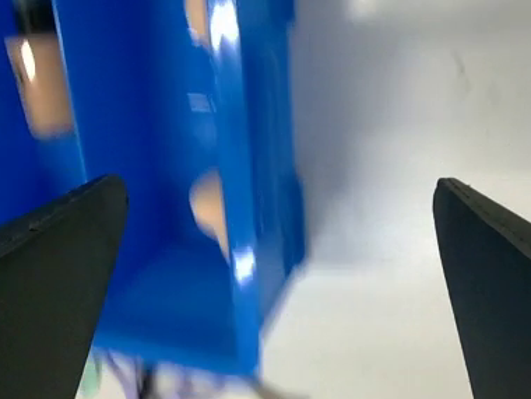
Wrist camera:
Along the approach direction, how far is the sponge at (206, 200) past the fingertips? ~5.7 cm.
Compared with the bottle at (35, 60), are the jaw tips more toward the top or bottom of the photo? Bottom.
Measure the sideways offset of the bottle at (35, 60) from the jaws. Left: 12.3 cm.
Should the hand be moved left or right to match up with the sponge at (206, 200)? Left.
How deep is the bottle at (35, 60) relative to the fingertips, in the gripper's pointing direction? ~11.0 cm.
